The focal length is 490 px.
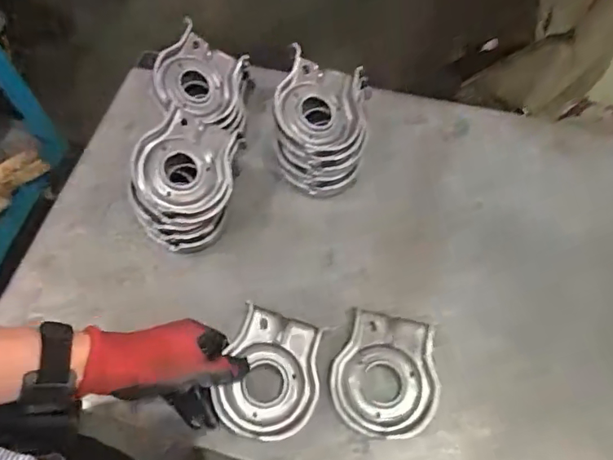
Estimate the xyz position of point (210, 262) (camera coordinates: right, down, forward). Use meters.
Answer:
(-0.114, 0.038, 0.578)

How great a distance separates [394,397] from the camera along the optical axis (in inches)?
19.37

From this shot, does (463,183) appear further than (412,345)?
Yes

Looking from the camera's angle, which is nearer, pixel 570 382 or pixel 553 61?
pixel 570 382

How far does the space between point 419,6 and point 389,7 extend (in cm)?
10.3

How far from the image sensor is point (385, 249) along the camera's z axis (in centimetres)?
59.4

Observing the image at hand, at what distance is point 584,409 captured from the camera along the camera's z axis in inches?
19.38

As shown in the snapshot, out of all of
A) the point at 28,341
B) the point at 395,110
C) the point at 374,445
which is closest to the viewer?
the point at 28,341

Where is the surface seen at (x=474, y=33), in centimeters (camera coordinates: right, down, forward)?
(57.5, -67.4, 169.5)

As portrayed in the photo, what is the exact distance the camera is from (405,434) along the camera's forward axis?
1.563ft

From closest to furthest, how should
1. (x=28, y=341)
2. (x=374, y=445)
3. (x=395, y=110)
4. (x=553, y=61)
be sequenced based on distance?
1. (x=28, y=341)
2. (x=374, y=445)
3. (x=395, y=110)
4. (x=553, y=61)

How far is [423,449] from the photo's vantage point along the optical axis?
48.3cm

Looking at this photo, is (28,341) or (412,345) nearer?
(28,341)

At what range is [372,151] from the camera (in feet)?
2.07

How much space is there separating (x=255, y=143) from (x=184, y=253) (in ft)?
0.61

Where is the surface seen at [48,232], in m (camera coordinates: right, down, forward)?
(-0.323, 0.004, 0.603)

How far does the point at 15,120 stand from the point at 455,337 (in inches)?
56.12

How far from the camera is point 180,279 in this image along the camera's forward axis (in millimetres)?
566

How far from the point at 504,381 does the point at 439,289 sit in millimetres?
114

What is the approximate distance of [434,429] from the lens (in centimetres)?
49.0

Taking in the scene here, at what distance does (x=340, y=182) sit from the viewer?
0.60m

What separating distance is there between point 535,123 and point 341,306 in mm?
365

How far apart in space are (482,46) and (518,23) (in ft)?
0.45
